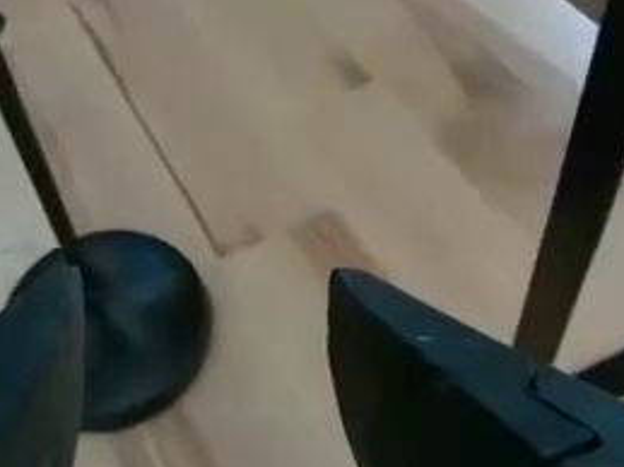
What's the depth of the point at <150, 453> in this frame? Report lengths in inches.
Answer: The point at <150, 453> sits about 8.8 in away.
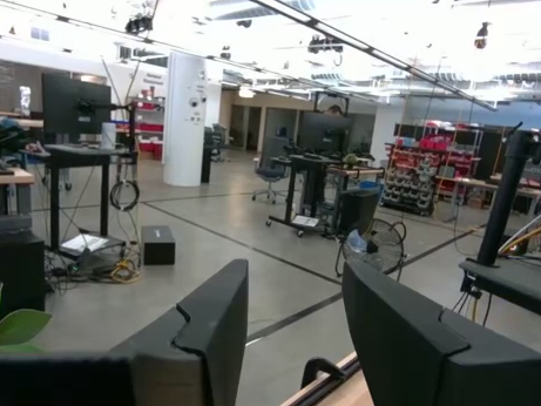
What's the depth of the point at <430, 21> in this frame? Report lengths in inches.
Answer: The point at <430, 21> sits about 179.1 in away.
